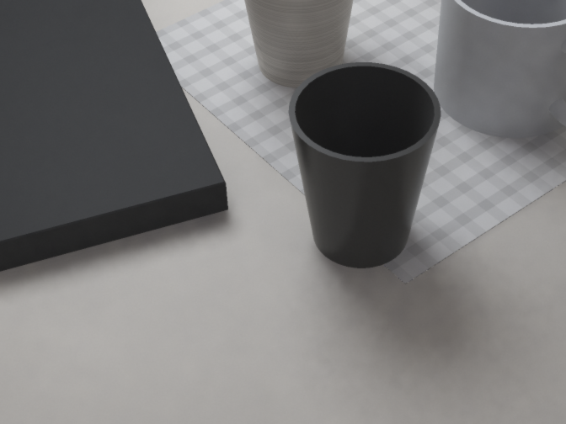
What depth does the camera see the cup @ (363, 189) at?
a) 522 mm
b) 1100 mm
-> a)
What is the distance between the camera and the spot at pixel (82, 379)?
a) 809 mm
b) 531 mm
-> b)
How far into the scene is the mug @ (520, 66), counting from the camera?
a) 601 mm
b) 282 mm
-> a)
Tell me the distance from the viewpoint to the spot at pixel (318, 63).
a) 660 mm
b) 1470 mm
c) 985 mm
d) 2193 mm
-> a)
Is the spot at pixel (435, 328) located more distant from the camera compared to the spot at pixel (72, 33)?
a) No
b) Yes
-> a)
What depth does the camera see the spot at pixel (526, 69) at?
a) 1151 mm
b) 602 mm
-> b)
What distance is the spot at pixel (141, 259) from the camera at?
a) 582 mm
b) 1248 mm
c) 272 mm
d) 127 mm
-> a)
Given 800 mm, is the spot at pixel (360, 286) nearer the camera than that?
a) No
b) Yes
-> b)
